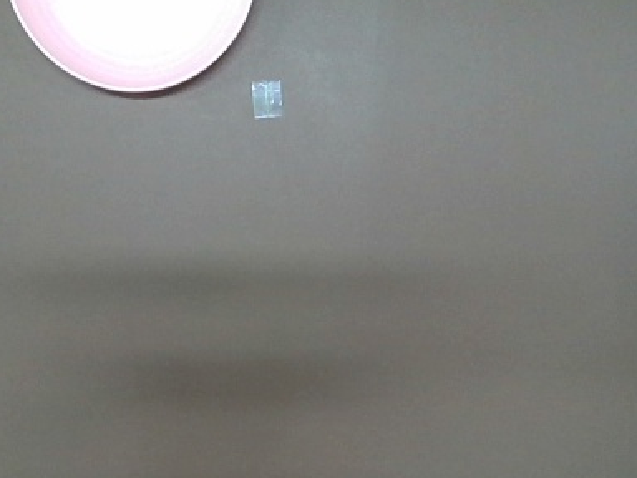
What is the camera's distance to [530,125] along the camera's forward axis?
57.3 cm

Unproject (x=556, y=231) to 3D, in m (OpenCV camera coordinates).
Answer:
(0.207, -0.005, 0.588)

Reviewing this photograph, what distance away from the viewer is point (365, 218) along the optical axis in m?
0.567

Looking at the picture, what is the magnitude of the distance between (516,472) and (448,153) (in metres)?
0.305

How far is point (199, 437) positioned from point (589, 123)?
1.439 ft

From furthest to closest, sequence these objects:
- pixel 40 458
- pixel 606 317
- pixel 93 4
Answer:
pixel 606 317 → pixel 40 458 → pixel 93 4

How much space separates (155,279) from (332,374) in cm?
18.0

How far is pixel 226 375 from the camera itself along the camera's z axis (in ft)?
1.870

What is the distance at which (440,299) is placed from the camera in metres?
0.584

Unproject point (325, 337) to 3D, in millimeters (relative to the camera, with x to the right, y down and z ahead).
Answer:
(6, 89, 576)

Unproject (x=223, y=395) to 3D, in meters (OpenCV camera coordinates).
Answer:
(-0.087, 0.143, 0.572)

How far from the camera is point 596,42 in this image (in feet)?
1.871

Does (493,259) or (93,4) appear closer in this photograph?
(93,4)

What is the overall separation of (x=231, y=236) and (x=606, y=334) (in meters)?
0.350

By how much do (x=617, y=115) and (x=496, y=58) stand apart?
0.117m

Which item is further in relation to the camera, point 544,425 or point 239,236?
point 544,425

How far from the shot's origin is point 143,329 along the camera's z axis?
1.825 feet

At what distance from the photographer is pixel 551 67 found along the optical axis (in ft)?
1.866

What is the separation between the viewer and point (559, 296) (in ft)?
1.955

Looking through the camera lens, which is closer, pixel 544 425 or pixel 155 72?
pixel 155 72

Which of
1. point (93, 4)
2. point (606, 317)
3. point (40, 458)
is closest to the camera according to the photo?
point (93, 4)

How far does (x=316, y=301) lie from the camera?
1.873ft

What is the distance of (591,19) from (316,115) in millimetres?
241
